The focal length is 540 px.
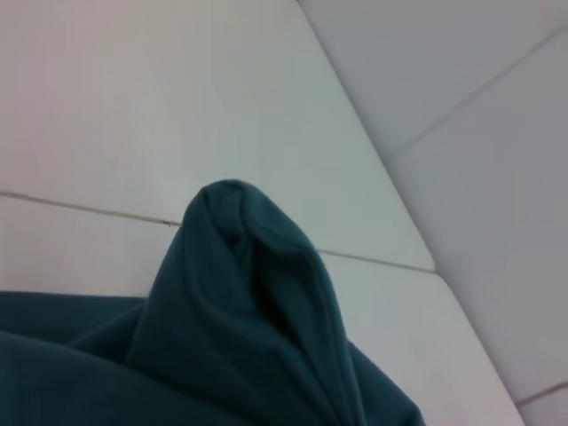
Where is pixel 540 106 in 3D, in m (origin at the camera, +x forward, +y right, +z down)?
(0.676, 0.324, -0.137)

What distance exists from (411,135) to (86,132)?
0.530 metres

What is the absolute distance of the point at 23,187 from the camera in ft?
1.023

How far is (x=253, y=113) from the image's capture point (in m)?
0.588

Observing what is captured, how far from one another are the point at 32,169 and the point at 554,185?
582 millimetres

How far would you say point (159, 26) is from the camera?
1.782ft

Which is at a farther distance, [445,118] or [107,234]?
[445,118]

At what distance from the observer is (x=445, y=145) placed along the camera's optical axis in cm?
75.4

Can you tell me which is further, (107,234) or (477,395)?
(477,395)

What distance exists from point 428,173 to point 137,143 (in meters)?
0.477

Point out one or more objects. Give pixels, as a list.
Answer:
- blue shirt (244, 267)

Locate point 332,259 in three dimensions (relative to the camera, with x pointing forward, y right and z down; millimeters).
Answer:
(530, 53, 42)

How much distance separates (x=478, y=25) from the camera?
73.7cm

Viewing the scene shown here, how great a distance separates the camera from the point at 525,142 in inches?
26.91

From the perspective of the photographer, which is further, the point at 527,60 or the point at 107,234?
the point at 527,60

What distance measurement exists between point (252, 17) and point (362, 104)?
8.57 inches

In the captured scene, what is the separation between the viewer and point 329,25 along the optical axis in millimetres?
907

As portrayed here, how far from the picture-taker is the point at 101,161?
1.216 feet
